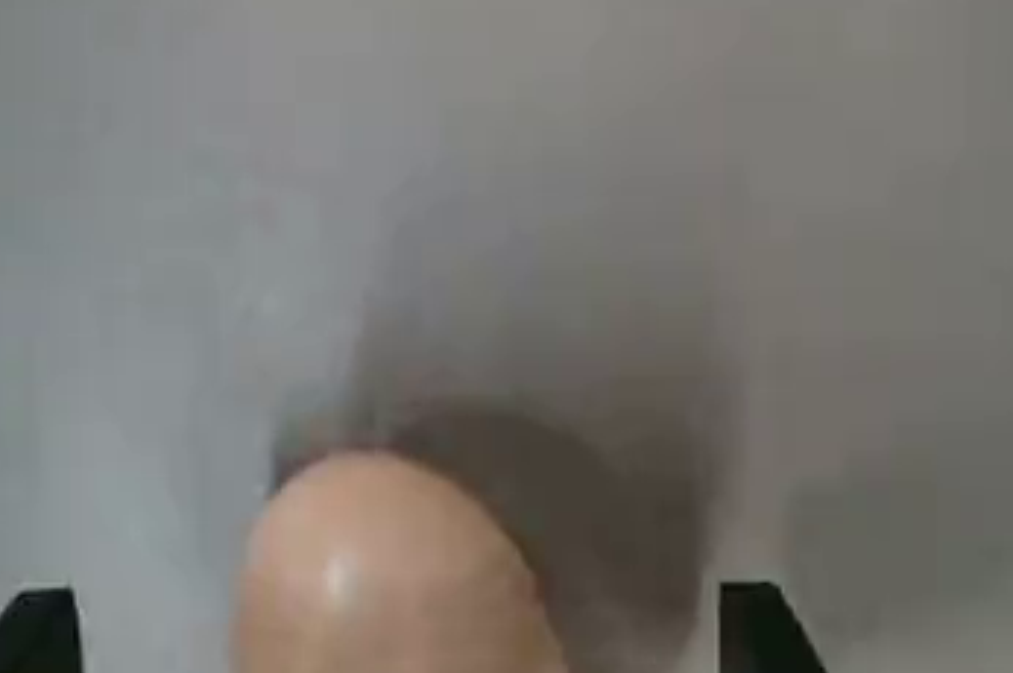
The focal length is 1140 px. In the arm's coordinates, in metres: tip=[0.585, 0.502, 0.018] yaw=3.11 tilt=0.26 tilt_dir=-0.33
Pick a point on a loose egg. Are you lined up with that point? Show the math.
Loose egg: pixel (405, 671)
Where the gripper would land: (410, 597)
Error right in the image ≈ 0.005 m
Error up in the image ≈ -0.001 m
Image right, in the arm's axes = (cos(yaw), sin(yaw)) = (cos(3.11), sin(3.11)) = (-1.000, 0.032)
Image up, in the arm's axes = (-sin(yaw), cos(yaw)) = (-0.032, -1.000)
Move = error right × image right + error up × image up = 0.005 × (-1.000, 0.032) + (-0.001) × (-0.032, -1.000) = (-0.005, 0.001) m
Target = tip + move = (0.585, 0.502) + (-0.005, 0.001) = (0.580, 0.503) m
Length of the move = √((-0.005)² + 0.001²) = 0.005 m
Lined up (within 0.02 m)? 0.005 < 0.02, so yes
